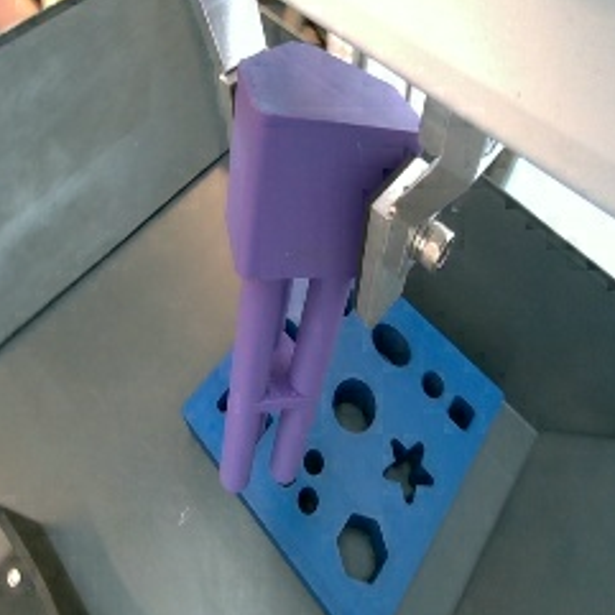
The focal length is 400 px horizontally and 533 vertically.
Operator: Farther one, pixel [445, 539] or pixel [162, 197]?
A) pixel [445, 539] B) pixel [162, 197]
Robot: B)
Operator: Taking 70 cm as the threshold, is pixel [49, 105] beyond it from the camera?
A) No B) Yes
Robot: A)
Operator: From the camera's point of view, is pixel [445, 547] or pixel [207, 95] farther away?
A) pixel [207, 95] B) pixel [445, 547]
Robot: A)
Operator: How far from the camera would you say pixel [243, 611] is?
A) 8.5 cm B) 36.0 cm C) 17.5 cm D) 73.8 cm
Robot: B)
Operator: Where along the depth axis is pixel [169, 220], counting from the camera?
A) 114.7 cm B) 11.7 cm C) 25.1 cm D) 53.6 cm
Robot: D)
